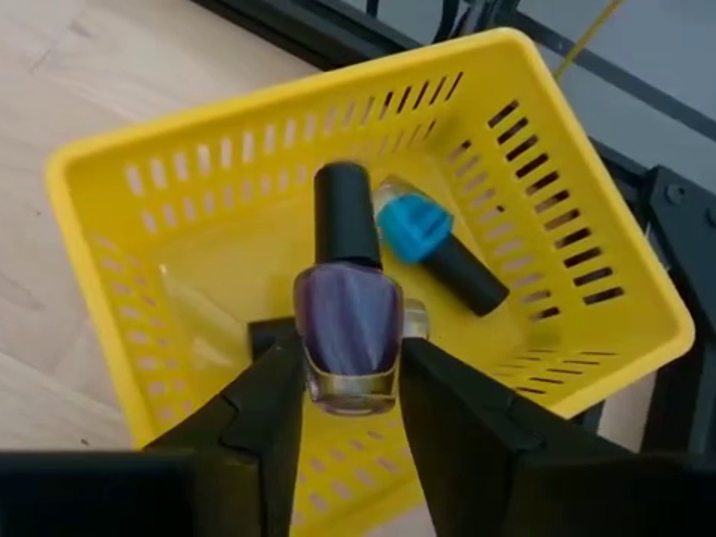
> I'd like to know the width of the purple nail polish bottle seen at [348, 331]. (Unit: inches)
0.9 inches
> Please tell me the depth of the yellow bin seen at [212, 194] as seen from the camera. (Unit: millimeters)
159 millimeters
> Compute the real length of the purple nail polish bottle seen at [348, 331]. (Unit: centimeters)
5.2 centimeters
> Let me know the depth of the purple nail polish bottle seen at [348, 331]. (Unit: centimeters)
9.4 centimeters
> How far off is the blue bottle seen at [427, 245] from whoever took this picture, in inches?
6.9 inches
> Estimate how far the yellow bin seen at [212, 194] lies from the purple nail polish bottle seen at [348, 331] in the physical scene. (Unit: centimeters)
8.5 centimeters
